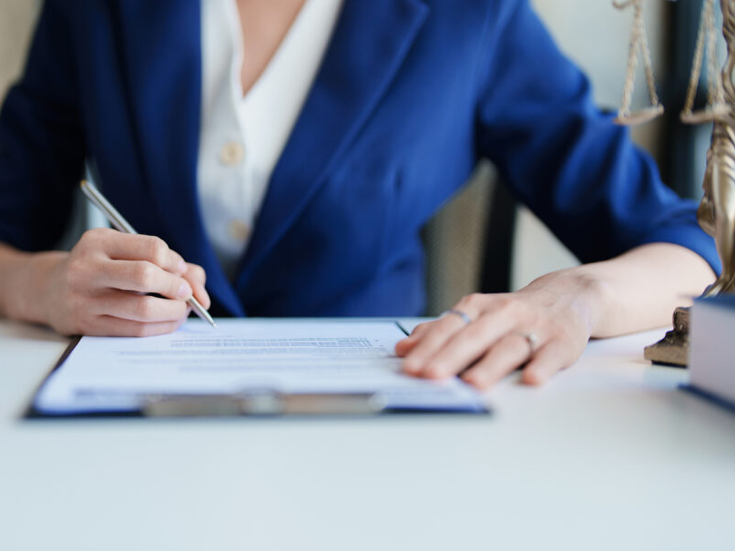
Operator: Sanity check: how long is the clipboard clip really?
Robot: 4.4 inches
Operator: I'd like the distance from the camera to the pen at [129, 230].
Robot: 26.8 inches
Operator: distance from camera to the clipboard?
Robot: 20.6 inches
